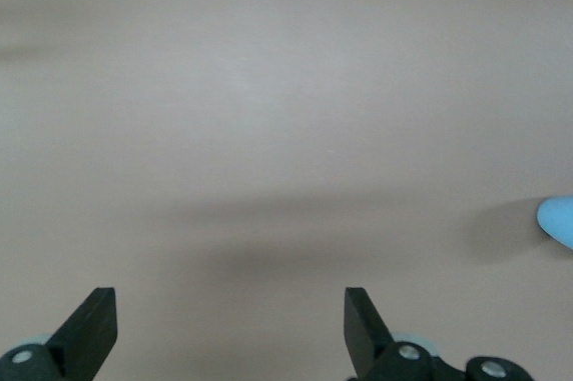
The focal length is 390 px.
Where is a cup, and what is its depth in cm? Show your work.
Pixel: (558, 221)
Edge pixels: (554, 197), (554, 239)
Size in pixels = 239 - 197 = 42 px
Real size ≈ 5.6 cm
Distance from the camera = focal length * real size / size in pixels = 390 * 5.6 / 42 = 52.0 cm
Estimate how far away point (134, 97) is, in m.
0.542
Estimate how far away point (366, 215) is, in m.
0.543
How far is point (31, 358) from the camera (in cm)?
10.3
